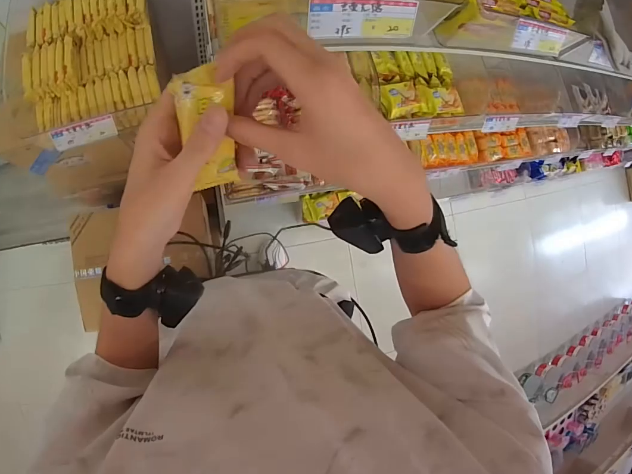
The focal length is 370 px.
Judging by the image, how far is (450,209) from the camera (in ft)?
5.681

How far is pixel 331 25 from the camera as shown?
0.275m

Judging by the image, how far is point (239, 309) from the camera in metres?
0.448

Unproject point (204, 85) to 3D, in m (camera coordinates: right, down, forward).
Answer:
(-0.074, -0.102, 0.224)

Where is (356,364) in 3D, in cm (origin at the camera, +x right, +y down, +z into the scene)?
(4.0, 12.0, 33.0)

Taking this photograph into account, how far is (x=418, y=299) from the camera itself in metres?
0.385

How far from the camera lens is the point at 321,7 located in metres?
0.258

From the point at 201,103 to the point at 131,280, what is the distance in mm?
164

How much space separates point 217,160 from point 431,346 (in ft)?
0.836

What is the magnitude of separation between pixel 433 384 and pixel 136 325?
11.47 inches

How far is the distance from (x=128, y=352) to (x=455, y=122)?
702mm

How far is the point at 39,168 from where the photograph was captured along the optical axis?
2.039ft

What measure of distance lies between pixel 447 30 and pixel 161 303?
0.435m

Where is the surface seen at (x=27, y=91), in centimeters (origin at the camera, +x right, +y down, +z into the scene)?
(-45.4, -22.6, 41.2)

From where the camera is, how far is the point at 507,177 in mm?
1349

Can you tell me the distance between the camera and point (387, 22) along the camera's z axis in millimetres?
286

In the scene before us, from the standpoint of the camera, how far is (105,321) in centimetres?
31.8

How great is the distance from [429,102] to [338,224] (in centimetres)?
43.4
